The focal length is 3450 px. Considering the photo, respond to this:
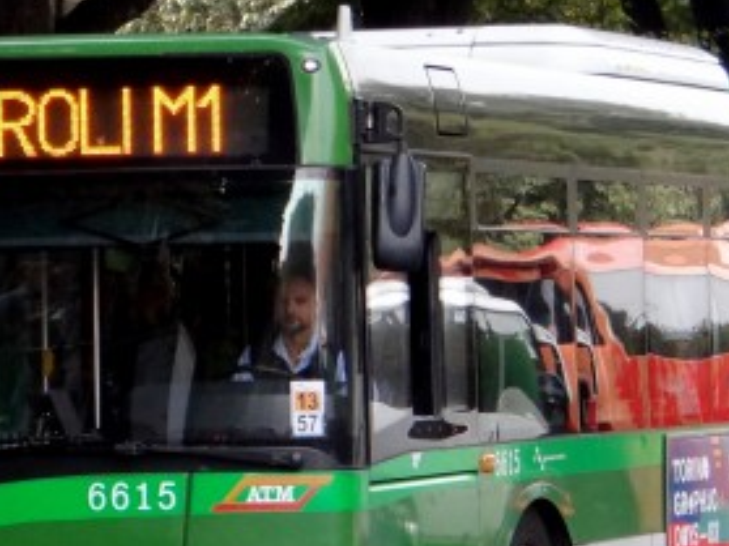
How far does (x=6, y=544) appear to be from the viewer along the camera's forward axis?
42.7 feet

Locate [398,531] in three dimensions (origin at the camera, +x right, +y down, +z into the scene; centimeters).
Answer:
(13, 100, 1331)

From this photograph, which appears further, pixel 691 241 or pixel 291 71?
pixel 691 241

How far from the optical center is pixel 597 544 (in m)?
15.4

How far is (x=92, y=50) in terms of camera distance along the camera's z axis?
13.2m

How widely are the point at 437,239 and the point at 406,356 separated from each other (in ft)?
2.19

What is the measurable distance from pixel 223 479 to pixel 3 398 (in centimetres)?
93

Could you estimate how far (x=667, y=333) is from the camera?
16.5m

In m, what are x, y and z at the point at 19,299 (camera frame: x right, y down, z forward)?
(-1.31, 0.10, 13.14)

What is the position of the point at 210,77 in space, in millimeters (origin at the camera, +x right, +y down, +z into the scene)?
(-584, -743, 13096)

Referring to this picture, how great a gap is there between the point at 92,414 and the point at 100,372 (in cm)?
16

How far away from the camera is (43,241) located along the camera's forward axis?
43.1ft

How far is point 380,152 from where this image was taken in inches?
521

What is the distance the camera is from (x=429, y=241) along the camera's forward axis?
13.8 metres

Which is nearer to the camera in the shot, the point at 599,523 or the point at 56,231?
the point at 56,231

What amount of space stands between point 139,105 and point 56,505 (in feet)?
5.08

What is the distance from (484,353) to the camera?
14.4 metres

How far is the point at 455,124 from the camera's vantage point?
14.3 m

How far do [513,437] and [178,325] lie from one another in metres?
2.19

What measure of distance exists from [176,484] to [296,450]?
18.4 inches

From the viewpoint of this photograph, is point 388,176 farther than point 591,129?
No
